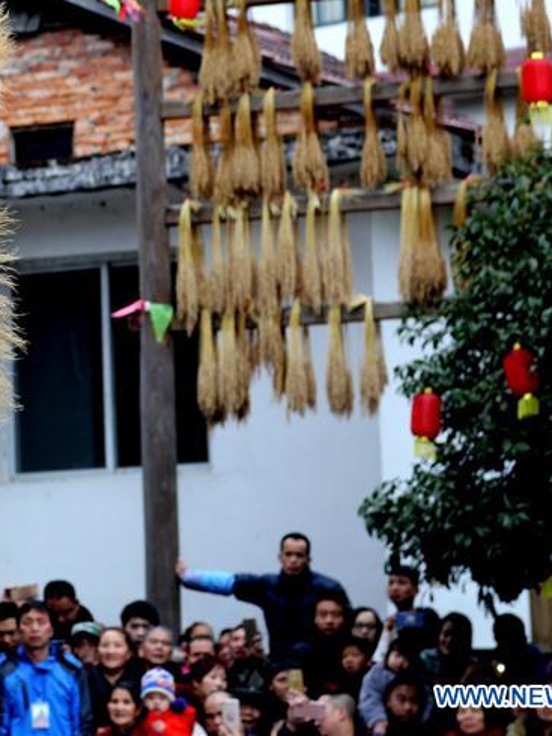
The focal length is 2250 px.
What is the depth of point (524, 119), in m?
11.336
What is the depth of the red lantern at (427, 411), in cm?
1057.0
